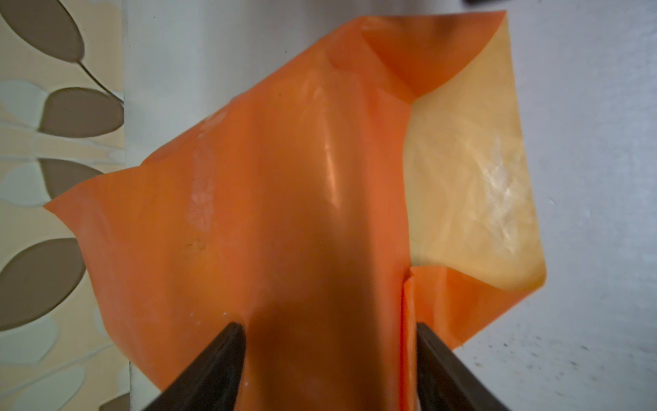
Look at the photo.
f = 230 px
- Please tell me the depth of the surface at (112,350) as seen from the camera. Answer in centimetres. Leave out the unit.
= 37.1
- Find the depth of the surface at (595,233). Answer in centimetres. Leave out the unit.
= 9.4
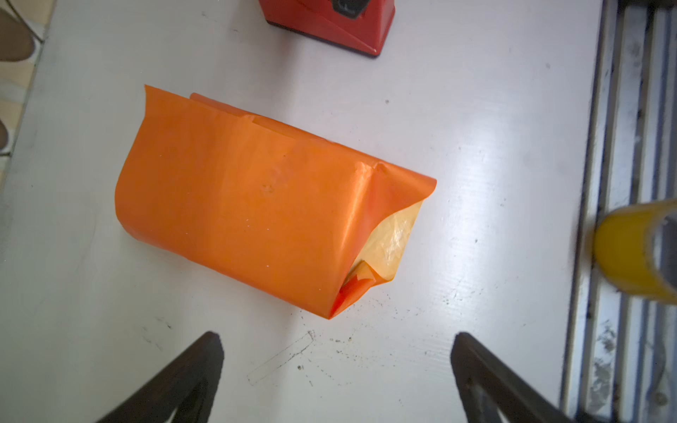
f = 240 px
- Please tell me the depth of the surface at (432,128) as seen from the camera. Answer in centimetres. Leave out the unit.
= 27.4
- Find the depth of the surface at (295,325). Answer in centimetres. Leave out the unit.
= 26.5
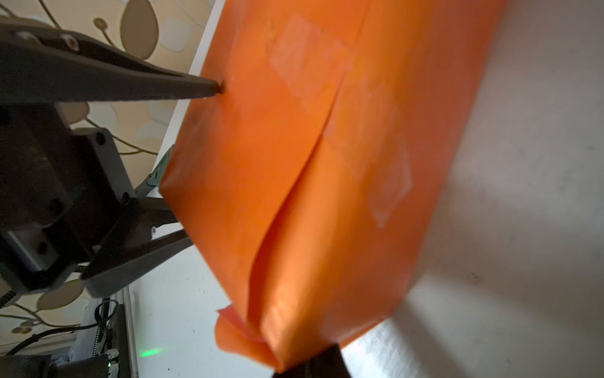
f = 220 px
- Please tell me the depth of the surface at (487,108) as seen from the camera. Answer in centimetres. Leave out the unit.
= 9.2
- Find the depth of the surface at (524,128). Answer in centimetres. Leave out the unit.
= 8.2
